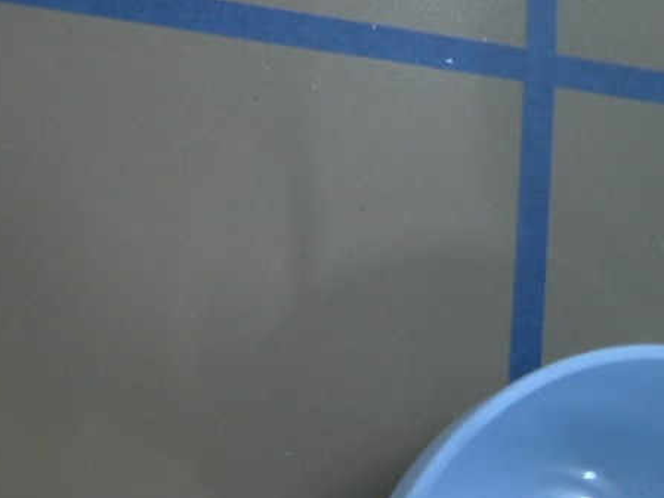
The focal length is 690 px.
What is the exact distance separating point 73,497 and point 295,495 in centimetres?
5.7

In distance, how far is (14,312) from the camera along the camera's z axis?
16.8 cm

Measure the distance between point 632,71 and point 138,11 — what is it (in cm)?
14.8

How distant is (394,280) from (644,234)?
81 mm

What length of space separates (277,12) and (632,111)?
0.367 feet

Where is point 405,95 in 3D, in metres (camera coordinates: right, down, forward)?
(0.021, -0.044, 0.198)

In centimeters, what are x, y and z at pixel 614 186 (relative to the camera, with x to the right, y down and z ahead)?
(8.5, -1.9, 21.2)

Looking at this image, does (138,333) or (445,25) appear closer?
(138,333)

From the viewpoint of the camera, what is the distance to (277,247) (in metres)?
0.186

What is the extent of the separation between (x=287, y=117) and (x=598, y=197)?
96 millimetres

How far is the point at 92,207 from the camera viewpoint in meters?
0.175

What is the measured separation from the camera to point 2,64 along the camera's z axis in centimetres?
17.3

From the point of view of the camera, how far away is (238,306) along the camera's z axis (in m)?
0.182

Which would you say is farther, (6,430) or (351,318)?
(351,318)

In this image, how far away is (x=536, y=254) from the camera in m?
0.204

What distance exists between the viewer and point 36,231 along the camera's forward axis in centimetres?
17.1

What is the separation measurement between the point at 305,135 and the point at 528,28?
0.076 metres

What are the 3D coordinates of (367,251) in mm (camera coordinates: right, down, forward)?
(10, 1, 192)

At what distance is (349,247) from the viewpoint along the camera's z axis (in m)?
0.191

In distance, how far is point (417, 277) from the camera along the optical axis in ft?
0.639

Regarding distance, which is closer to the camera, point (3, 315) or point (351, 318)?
point (3, 315)
